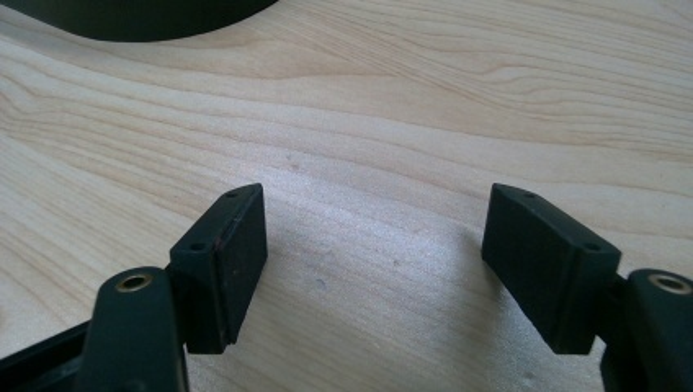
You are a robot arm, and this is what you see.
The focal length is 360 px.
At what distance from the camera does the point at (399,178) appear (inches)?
4.6 in.
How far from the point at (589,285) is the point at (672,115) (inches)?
~4.4 in
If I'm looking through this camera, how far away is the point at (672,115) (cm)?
Roughly 13.0 cm.
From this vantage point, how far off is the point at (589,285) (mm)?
Estimated at 62 mm.
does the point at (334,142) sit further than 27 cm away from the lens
No.
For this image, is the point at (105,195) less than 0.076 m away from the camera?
No.
